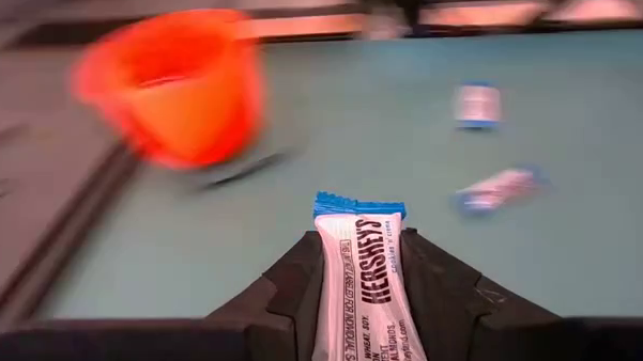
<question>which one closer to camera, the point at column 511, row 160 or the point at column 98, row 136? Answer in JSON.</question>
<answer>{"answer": "point at column 511, row 160"}</answer>
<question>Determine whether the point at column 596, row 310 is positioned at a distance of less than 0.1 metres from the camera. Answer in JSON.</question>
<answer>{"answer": false}</answer>
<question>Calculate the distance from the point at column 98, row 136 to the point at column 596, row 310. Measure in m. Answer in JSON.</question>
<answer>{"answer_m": 0.625}</answer>
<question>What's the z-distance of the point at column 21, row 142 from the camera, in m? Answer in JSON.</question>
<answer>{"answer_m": 0.530}</answer>
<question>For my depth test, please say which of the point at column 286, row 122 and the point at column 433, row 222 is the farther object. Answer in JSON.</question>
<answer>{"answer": "point at column 286, row 122"}</answer>
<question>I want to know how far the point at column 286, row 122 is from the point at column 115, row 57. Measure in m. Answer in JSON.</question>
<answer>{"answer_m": 0.216}</answer>
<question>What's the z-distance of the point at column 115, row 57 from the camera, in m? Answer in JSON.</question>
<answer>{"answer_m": 0.411}</answer>
